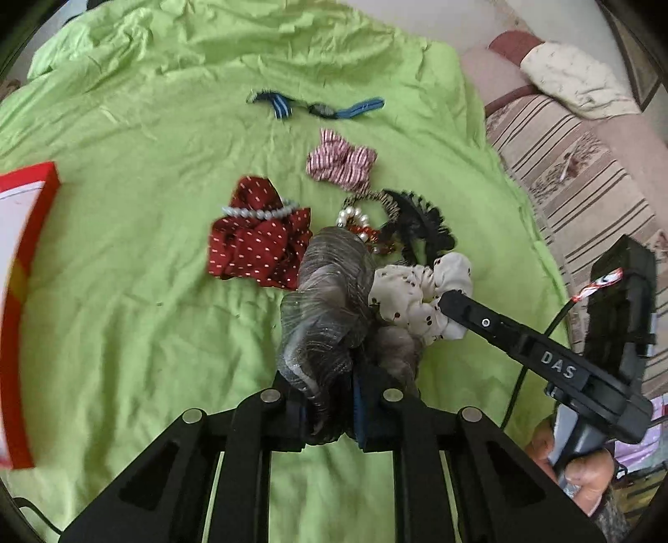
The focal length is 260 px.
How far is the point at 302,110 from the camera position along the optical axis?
13.02 inches

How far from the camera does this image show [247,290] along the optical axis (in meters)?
0.177

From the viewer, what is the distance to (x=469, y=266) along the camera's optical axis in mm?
173

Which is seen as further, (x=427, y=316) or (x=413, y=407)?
(x=427, y=316)

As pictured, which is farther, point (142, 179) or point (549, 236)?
point (549, 236)

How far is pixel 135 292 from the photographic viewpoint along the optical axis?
5.48 inches

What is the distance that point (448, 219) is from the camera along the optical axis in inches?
12.41

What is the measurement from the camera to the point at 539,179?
0.407m

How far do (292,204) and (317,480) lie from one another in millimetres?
216

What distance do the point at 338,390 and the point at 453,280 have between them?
12.3 cm

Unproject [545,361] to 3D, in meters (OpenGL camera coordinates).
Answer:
(0.098, -0.038, -0.083)

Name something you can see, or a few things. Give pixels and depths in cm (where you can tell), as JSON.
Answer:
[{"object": "red dotted scrunchie", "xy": [259, 247], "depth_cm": 16.4}, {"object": "grey scrunchie", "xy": [330, 301], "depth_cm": 9.6}, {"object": "blue-strapped watch", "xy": [322, 109], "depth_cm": 34.4}, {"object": "red tray", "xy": [25, 234]}, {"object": "green sheet", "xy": [146, 293], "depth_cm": 14.3}, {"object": "striped sofa", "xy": [585, 176]}]

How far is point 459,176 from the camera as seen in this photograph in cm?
38.8

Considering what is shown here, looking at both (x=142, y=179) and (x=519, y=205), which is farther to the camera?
(x=519, y=205)

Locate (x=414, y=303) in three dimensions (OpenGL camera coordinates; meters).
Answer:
(0.055, -0.016, -0.166)

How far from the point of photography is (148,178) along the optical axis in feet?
0.588

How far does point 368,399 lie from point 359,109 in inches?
16.36

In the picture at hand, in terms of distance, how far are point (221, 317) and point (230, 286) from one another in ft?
0.081
